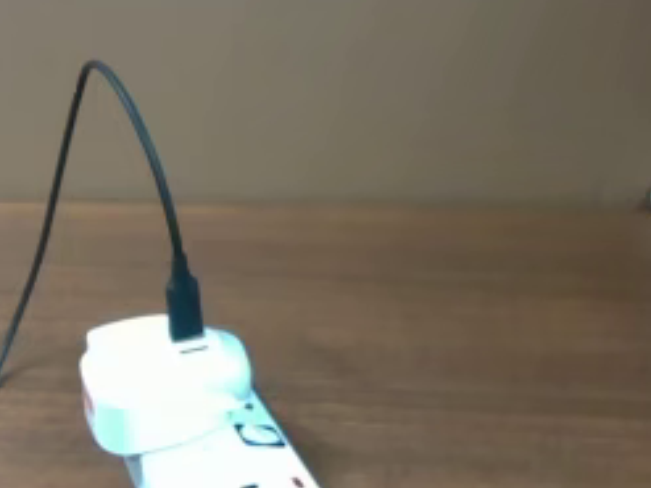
Work out whether the spot at (546, 412) or the spot at (191, 478) is the more distant one.
The spot at (546, 412).
Of the spot at (235, 146) and the spot at (251, 294), which sits deeper in the scene?
The spot at (235, 146).
How far away from the viewer does the spot at (285, 3) sit?
Roughly 58.2 centimeters.
Looking at this photo, is the spot at (618, 391) farther from the camera than the spot at (185, 291)?
Yes.
Let me check the distance from the spot at (285, 3) to the spot at (191, 478).
Roughly 35.8 centimeters.
